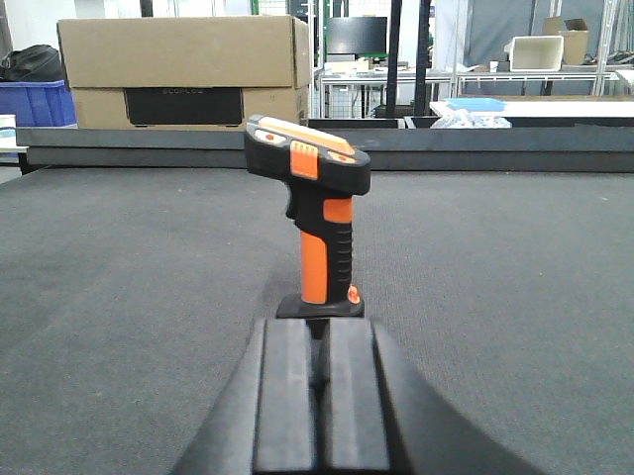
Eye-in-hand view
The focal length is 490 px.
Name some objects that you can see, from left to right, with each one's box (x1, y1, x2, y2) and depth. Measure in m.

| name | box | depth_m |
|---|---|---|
| blue plastic crate | [0, 80, 76, 127] | 1.723 |
| black bag | [0, 45, 63, 82] | 1.780 |
| cardboard box | [57, 16, 312, 130] | 0.995 |
| orange black handheld scanner | [245, 115, 370, 318] | 0.370 |

